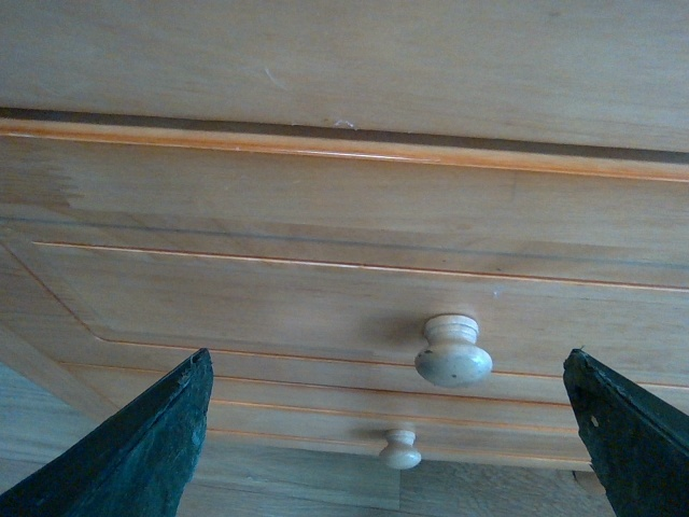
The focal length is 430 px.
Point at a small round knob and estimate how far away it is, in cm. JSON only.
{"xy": [452, 351], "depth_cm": 13.1}
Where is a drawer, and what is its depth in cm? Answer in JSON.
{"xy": [270, 292], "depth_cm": 14.0}
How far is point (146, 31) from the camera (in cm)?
7.6
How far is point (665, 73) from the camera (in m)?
0.074
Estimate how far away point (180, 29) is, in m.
0.075
